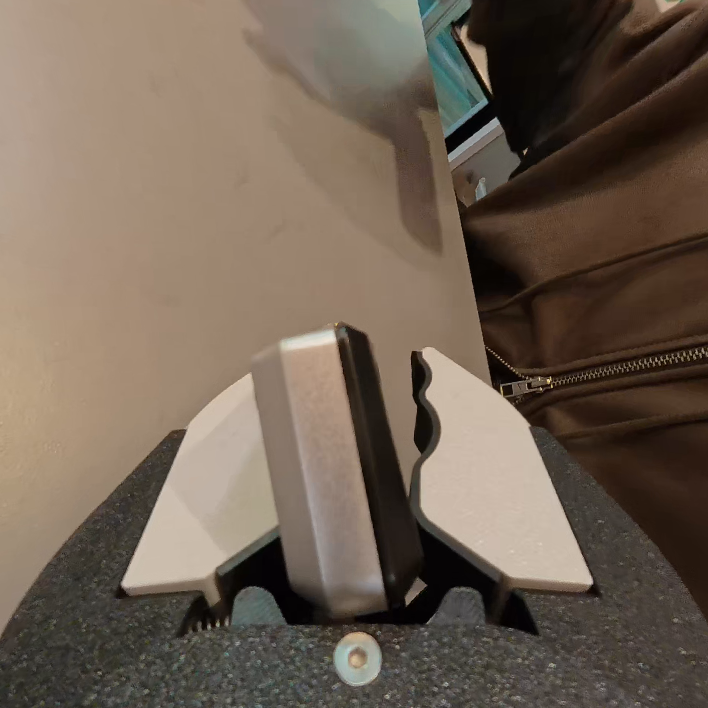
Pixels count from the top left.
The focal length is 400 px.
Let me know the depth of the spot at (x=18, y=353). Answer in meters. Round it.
0.10 m
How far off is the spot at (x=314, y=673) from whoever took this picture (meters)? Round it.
0.05 m
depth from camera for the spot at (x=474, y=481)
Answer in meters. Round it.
0.08 m
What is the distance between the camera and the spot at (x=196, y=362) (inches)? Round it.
5 in
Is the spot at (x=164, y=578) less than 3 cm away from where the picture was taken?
no
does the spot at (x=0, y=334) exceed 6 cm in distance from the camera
yes
